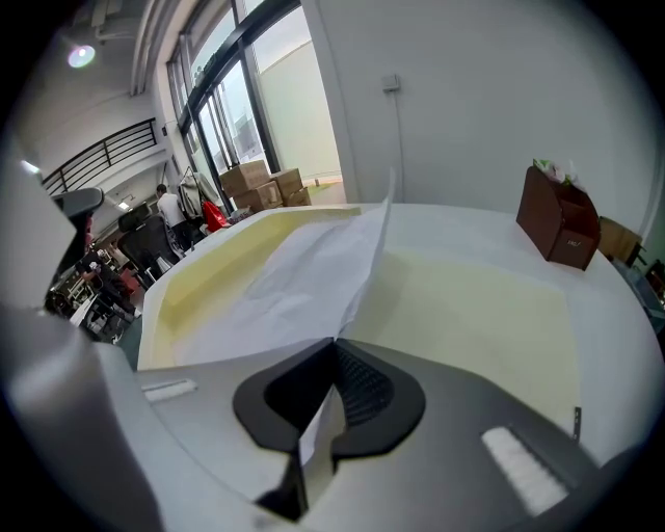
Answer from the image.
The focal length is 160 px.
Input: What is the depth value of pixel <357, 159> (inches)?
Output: 32.5 in
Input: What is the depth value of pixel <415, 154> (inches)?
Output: 26.2 in
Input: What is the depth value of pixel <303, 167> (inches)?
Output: 54.7 in
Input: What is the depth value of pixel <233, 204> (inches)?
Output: 95.3 in
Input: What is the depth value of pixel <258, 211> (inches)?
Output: 37.7 in
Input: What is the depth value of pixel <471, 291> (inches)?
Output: 5.7 in
